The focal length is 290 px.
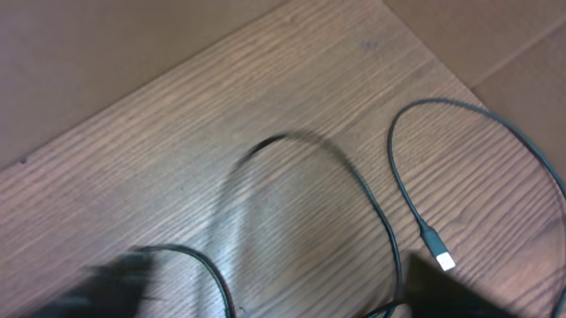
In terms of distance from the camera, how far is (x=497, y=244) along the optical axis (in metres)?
0.283

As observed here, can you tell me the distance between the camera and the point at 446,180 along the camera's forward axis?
0.299m

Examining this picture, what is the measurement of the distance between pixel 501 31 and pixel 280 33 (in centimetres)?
22.1

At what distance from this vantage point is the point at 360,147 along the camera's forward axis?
30.6 cm

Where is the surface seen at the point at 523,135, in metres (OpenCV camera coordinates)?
(0.261, -0.024, 0.306)

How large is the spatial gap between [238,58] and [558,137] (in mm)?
337

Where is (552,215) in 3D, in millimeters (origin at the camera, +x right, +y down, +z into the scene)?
(279, 59, 292)

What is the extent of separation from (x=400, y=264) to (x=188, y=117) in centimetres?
26.2

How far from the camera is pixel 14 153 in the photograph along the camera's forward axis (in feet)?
0.922

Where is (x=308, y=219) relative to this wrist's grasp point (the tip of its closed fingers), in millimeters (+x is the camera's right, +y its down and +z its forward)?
(28, 27, 190)

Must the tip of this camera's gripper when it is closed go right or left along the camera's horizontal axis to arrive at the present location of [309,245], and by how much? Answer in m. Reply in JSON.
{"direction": "right", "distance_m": 0.029}

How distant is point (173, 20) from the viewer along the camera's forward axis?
0.901 ft

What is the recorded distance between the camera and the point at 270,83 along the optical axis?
323 millimetres

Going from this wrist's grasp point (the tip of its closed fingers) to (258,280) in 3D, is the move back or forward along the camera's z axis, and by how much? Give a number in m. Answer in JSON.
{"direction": "forward", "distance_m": 0.173}

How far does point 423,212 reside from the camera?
289mm

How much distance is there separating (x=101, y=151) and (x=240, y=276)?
19.2 cm

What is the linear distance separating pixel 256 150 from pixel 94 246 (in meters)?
0.182

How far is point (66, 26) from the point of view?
217 millimetres

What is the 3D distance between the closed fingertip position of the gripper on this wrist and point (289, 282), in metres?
0.192

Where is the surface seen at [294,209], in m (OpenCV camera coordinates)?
(0.015, 0.052, 0.287)

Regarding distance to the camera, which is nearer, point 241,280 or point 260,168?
point 241,280

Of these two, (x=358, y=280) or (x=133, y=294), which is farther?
(x=358, y=280)

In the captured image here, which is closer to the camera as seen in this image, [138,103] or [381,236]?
[381,236]

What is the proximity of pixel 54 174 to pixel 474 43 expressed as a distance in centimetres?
44.8

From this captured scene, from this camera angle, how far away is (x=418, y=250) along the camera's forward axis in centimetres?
27.9
